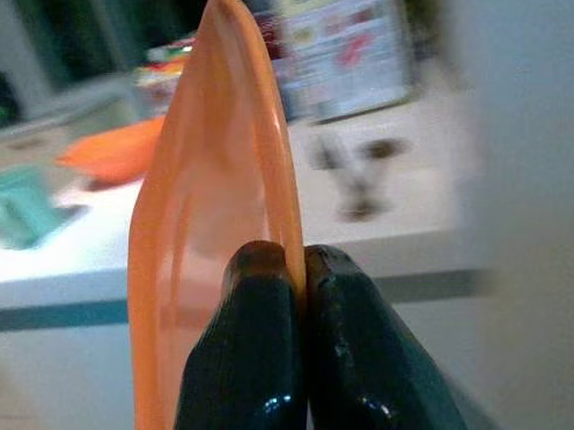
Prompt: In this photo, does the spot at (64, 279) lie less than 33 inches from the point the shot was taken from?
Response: Yes

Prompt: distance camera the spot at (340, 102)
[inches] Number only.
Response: 25.0

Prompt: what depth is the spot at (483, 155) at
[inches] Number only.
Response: 11.7

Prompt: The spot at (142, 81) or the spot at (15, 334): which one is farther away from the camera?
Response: spot at (142, 81)

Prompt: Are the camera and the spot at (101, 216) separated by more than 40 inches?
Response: No

